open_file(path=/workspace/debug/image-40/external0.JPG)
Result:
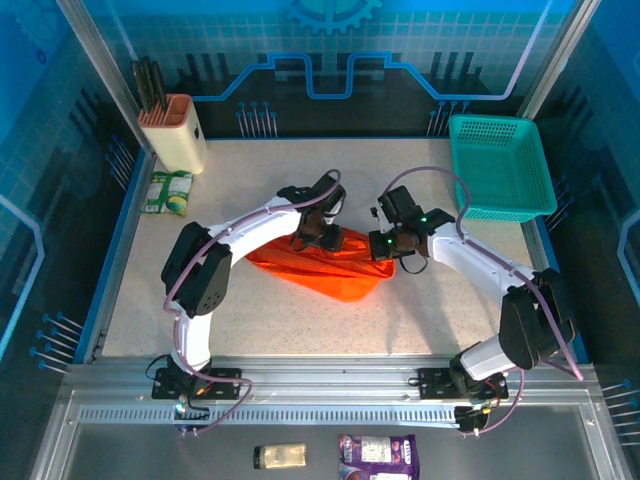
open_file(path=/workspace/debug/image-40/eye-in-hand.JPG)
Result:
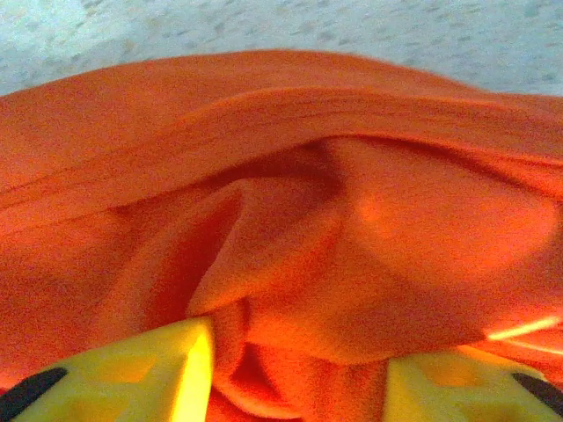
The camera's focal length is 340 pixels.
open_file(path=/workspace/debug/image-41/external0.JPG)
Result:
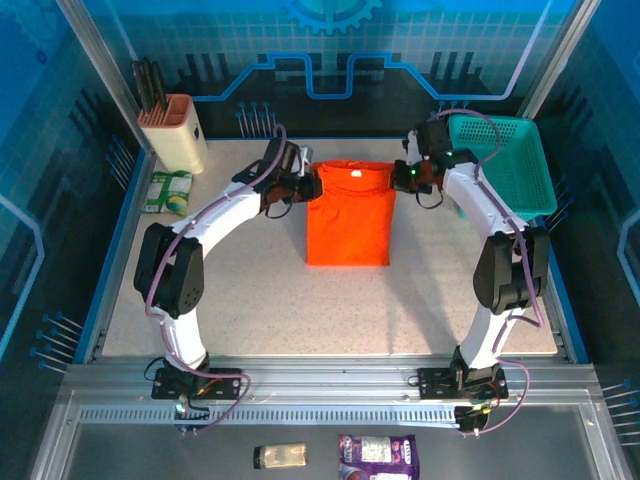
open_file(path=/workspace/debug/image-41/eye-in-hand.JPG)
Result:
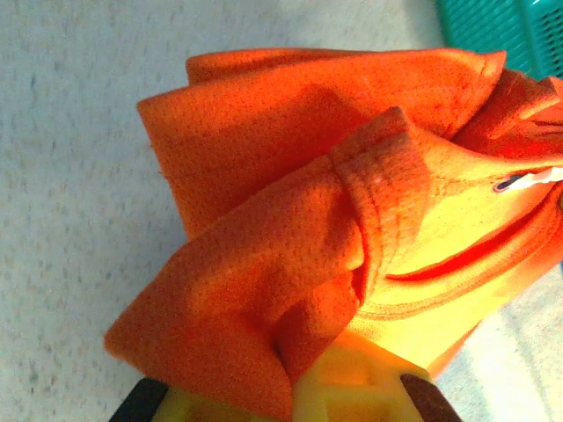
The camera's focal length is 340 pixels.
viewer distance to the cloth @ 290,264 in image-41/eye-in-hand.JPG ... 65mm
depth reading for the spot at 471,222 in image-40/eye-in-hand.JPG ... 71mm
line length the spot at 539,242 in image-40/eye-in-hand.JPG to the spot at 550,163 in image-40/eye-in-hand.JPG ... 19mm
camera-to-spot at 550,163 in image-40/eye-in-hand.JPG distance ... 75mm
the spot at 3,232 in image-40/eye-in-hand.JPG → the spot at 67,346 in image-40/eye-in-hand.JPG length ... 40mm
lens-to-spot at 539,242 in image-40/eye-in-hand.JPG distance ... 71mm
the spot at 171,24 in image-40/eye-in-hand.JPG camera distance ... 133mm
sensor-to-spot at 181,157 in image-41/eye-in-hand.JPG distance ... 85mm
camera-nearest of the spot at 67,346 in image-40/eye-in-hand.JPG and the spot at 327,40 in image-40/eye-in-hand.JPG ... the spot at 67,346 in image-40/eye-in-hand.JPG
